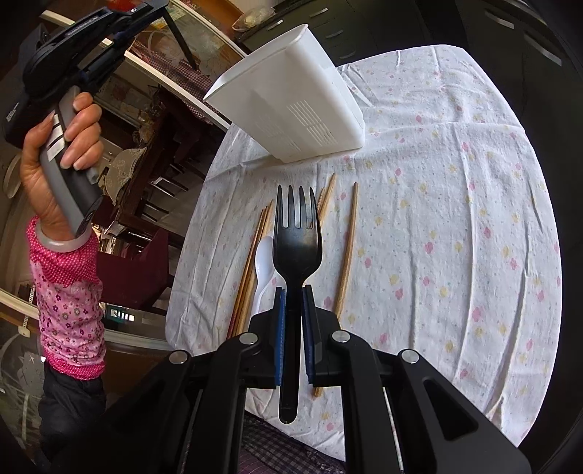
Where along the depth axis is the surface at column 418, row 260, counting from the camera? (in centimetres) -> 17.7 cm.
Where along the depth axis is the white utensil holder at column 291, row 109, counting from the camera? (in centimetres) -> 21.7 cm.
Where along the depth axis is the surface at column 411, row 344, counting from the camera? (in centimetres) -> 15.5 cm.
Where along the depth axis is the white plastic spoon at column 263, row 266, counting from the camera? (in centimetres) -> 28.6 cm.
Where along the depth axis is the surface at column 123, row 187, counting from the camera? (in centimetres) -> 156.2 cm.
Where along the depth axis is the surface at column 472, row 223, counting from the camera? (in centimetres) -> 15.2 cm.
